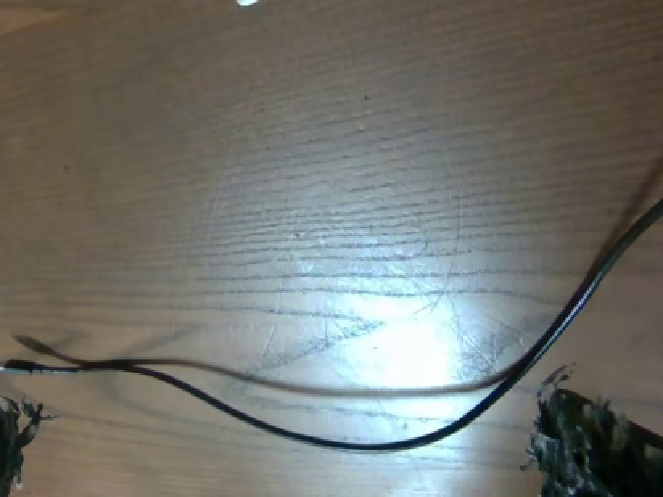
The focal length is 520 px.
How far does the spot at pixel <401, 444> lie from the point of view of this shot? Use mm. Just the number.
303

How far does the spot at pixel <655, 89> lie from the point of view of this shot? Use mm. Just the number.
215

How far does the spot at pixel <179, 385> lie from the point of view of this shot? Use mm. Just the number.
313

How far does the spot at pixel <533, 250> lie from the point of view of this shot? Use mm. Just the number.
247

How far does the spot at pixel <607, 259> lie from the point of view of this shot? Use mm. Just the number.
242

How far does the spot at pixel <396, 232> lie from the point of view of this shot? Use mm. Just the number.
256

